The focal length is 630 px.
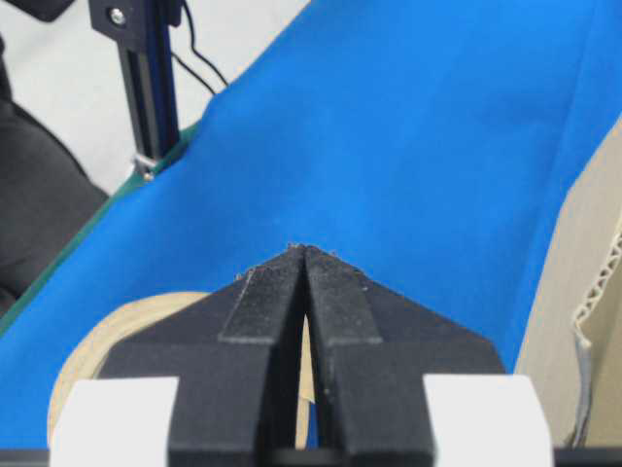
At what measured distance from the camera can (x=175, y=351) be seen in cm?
9.5

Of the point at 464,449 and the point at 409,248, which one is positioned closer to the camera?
the point at 464,449

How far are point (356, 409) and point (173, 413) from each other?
23 millimetres

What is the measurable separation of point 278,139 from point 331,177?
46 millimetres

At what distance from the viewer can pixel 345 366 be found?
0.090m

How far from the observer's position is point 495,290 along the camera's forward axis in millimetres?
359

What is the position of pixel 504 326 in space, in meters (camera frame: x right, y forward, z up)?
(0.110, 0.351, -0.046)

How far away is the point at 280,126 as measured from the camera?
426 millimetres

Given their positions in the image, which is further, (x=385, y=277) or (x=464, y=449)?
(x=385, y=277)

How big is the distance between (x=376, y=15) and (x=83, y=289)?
0.315 meters

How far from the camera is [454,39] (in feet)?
1.590

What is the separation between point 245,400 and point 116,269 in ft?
0.949

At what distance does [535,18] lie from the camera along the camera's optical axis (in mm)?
493

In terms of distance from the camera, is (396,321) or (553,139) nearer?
(396,321)

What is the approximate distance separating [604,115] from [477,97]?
0.280ft

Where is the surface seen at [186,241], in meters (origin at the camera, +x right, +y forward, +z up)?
(-0.071, 0.370, 0.001)

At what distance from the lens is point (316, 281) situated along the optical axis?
0.428 feet

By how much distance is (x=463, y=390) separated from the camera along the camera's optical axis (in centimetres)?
8.1

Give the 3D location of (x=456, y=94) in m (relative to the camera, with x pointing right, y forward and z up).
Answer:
(0.107, 0.453, 0.106)

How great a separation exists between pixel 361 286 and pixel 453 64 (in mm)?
386

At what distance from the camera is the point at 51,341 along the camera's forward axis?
32.5 cm
